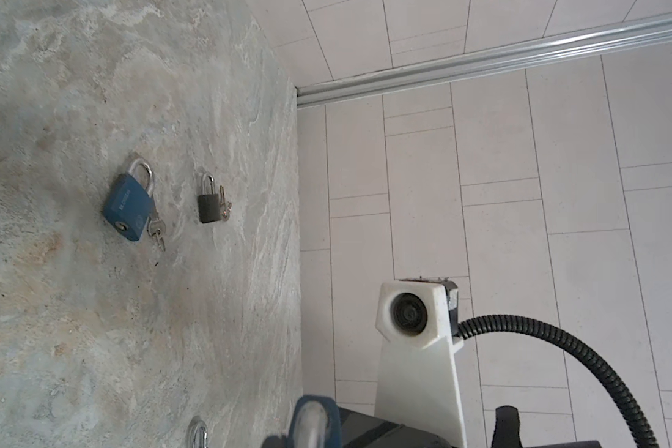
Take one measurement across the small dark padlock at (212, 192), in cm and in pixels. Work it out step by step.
Real size ≈ 5.2 cm
Endpoints: (210, 174), (216, 221)
Apparent size = sqrt((216 - 210)^2 + (221 - 174)^2) = 47 px
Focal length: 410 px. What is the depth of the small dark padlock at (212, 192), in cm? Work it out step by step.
Distance = focal length * real size / apparent size = 410 * 5.2 / 47 = 45.4 cm
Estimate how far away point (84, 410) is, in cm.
27.4
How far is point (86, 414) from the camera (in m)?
0.275
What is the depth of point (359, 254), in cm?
81.2
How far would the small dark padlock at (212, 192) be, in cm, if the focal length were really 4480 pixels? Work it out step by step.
Distance = focal length * real size / apparent size = 4480 * 5.2 / 47 = 495.7 cm
